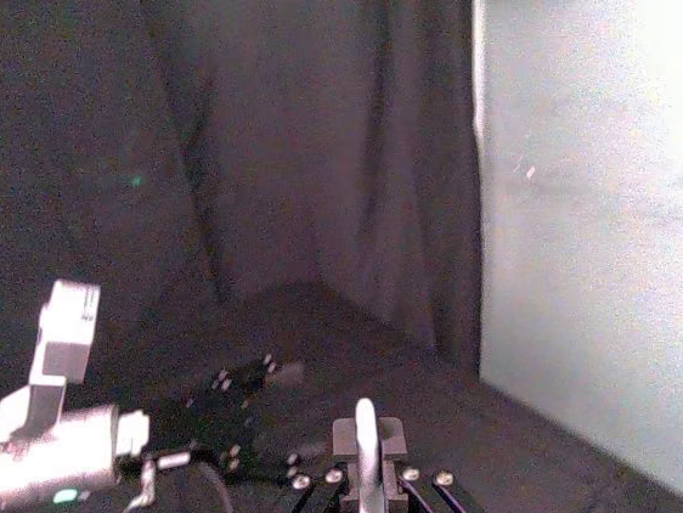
Could you figure out which of the spoon at (366, 428) and the spot at (530, 322) is farther away?
(A) the spoon at (366, 428) (B) the spot at (530, 322)
(B)
Camera distance of the spot at (504, 303)?
(A) 128.1 centimeters (B) 90.6 centimeters (C) 181.1 centimeters (D) 255.9 centimeters
(B)
Could you estimate how far the spot at (310, 243) is from the camera?
(A) 152.7 centimeters (B) 263.5 centimeters (C) 88.5 centimeters
(C)
Is the spot at (92, 420) nearer to the camera than the spot at (224, 198), or the other way round?
(A) the spot at (92, 420) (B) the spot at (224, 198)
(A)
the depth at the spot at (52, 260)?
(A) 69.1 centimeters (B) 38.9 centimeters
(A)
